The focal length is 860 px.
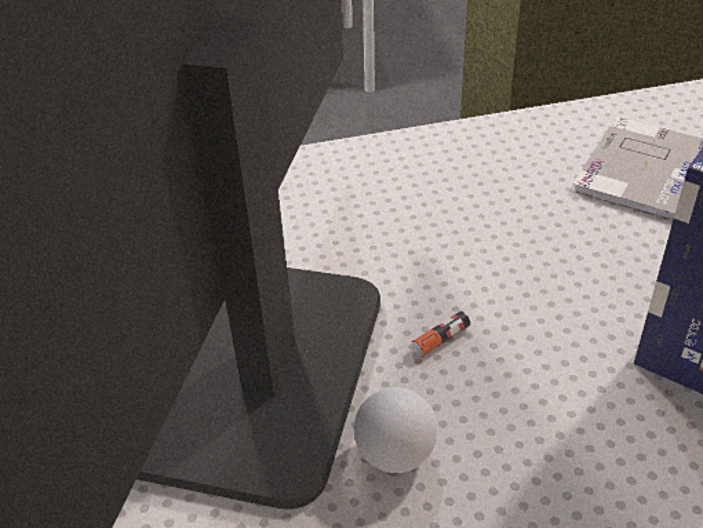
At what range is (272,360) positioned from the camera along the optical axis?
612 mm

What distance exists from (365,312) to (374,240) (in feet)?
0.33

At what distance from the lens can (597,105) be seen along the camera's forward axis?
36.17 inches

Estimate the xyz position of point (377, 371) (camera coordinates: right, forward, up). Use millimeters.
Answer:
(19, 658, -82)

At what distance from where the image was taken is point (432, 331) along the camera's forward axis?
26.27 inches

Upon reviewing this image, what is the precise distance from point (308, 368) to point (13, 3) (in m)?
0.39

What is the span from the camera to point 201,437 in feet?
1.99

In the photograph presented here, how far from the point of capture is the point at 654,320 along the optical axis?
618 mm

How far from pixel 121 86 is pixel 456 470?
1.133 feet

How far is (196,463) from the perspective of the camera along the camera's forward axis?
0.59 metres

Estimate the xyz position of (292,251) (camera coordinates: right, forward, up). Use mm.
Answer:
(-52, 762, 11)

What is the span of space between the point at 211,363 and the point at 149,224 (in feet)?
0.76

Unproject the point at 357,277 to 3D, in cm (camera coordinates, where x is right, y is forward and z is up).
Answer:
(0.5, 72.0, -1.2)

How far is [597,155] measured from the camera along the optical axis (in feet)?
2.75

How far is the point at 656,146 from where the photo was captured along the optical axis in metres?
0.84

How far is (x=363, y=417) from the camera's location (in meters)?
0.57
